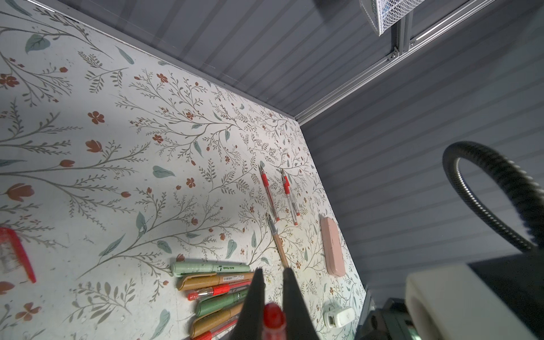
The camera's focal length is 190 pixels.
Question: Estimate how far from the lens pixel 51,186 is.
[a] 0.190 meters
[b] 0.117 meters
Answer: a

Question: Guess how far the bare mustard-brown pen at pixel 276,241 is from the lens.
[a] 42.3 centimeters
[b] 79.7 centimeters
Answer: a

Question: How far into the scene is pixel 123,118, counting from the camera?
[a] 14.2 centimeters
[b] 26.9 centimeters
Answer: b

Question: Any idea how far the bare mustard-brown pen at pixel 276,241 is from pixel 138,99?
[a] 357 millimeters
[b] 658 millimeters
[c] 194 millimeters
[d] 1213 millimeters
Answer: a

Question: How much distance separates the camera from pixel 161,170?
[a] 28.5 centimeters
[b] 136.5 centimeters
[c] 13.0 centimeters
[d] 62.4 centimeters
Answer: a

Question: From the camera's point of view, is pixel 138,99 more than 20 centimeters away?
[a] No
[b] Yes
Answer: b

